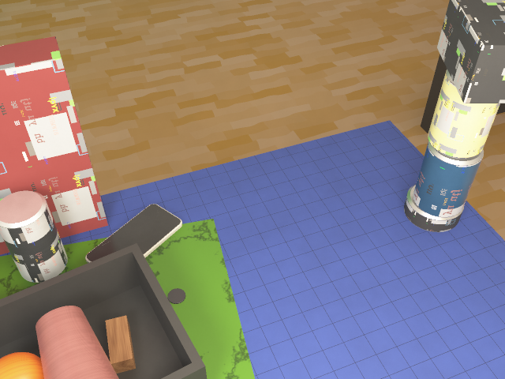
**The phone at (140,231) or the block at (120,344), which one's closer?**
the block

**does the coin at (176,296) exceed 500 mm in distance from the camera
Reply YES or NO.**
YES

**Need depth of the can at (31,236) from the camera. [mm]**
687 mm

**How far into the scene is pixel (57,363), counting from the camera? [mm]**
573 mm

